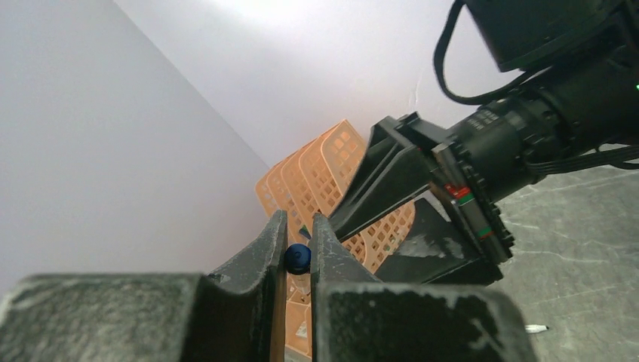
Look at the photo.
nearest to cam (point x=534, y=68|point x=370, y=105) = point x=534, y=68
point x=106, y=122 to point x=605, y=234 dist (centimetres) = 87.3
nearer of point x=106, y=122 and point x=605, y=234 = point x=605, y=234
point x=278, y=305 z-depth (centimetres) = 6.6
